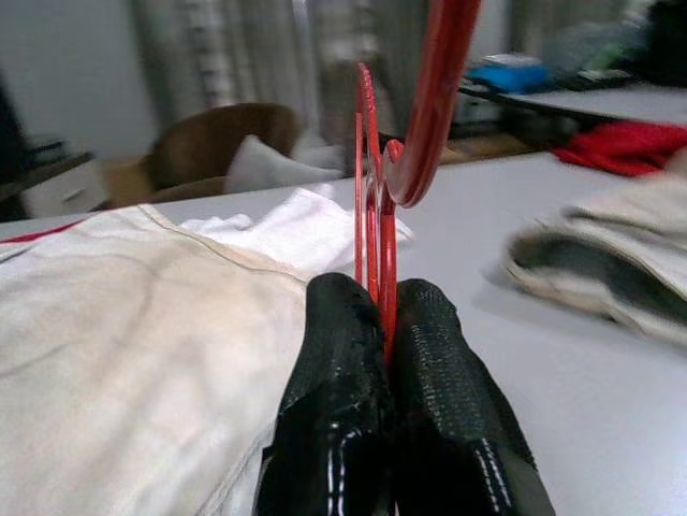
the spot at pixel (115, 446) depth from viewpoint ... 7 in
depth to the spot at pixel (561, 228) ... 13 in
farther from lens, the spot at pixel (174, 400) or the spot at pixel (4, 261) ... The spot at pixel (4, 261)
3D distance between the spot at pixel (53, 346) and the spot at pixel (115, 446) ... 3 in
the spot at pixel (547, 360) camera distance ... 10 in
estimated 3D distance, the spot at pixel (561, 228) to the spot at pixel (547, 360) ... 5 in
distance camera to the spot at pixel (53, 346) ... 9 in
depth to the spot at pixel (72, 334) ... 9 in
